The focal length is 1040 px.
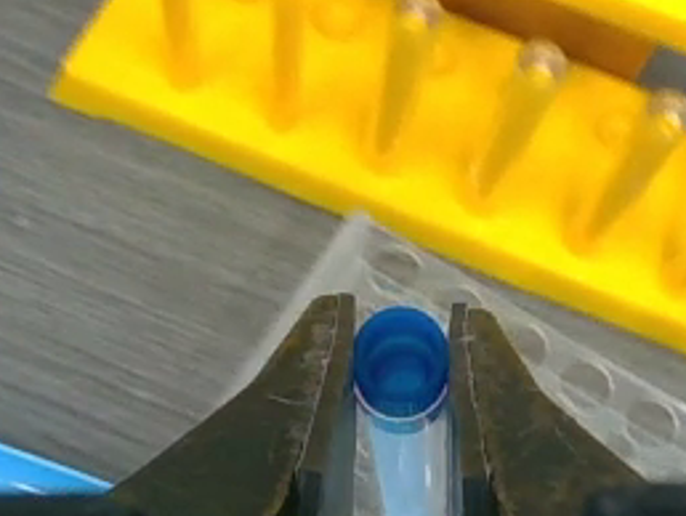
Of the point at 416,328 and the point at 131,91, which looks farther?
the point at 131,91

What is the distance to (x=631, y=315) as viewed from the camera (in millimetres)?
299

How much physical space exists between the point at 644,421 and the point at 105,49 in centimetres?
19.1

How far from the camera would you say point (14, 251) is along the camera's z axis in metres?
0.302

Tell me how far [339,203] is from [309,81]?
0.038 metres

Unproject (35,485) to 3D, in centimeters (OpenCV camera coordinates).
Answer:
(-7.6, 5.7, 26.8)

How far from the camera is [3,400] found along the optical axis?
0.932ft

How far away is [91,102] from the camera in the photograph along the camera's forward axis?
12.45 inches

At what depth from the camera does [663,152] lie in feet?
0.796

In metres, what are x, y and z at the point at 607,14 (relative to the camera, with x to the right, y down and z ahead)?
(0.064, -0.059, 0.247)

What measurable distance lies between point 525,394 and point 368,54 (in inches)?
8.92

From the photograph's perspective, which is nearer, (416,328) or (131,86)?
(416,328)

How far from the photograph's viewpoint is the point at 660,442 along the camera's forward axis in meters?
0.290

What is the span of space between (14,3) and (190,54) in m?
0.078

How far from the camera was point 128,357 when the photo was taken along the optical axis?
29.1 cm

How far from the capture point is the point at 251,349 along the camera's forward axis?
29.5 cm

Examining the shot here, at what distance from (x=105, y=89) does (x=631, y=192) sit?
154 mm

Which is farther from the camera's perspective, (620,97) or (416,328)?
(620,97)

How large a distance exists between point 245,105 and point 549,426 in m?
0.225

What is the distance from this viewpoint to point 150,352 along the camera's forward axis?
292mm

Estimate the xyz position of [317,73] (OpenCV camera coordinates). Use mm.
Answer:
(-7, -56, 315)
